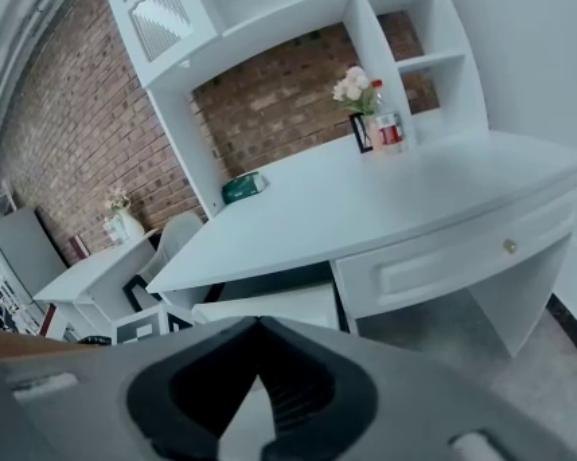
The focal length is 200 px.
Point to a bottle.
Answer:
[382,121]

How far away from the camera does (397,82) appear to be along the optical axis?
0.471 meters

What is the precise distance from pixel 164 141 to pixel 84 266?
108.1cm

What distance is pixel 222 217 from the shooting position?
674 mm

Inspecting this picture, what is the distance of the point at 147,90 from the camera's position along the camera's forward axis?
481mm

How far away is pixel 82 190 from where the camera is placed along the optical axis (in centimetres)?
100.7

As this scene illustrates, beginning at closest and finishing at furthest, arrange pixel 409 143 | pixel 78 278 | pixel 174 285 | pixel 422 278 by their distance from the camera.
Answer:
pixel 422 278, pixel 174 285, pixel 409 143, pixel 78 278

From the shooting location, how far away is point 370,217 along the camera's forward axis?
0.337 metres

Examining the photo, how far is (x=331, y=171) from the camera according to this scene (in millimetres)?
679

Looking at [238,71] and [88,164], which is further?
[88,164]

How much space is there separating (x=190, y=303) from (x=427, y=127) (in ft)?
3.328

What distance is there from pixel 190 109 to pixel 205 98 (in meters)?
0.104

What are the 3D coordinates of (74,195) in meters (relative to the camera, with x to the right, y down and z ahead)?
(-1.619, -0.232, 1.032)

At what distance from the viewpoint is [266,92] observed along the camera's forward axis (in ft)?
2.455

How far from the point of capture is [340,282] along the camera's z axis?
0.329 m

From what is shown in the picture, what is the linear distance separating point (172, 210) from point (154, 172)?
243 millimetres

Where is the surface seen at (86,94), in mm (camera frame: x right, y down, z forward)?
(-1196, -805, 696)

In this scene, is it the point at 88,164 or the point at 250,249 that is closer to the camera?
the point at 250,249
